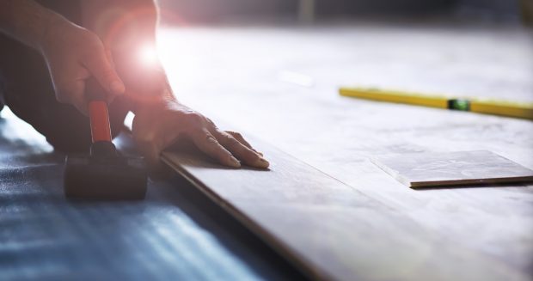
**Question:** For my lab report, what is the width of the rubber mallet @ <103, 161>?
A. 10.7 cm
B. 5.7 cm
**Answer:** A.

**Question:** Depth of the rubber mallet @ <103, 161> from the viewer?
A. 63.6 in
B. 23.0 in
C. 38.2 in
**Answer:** A.

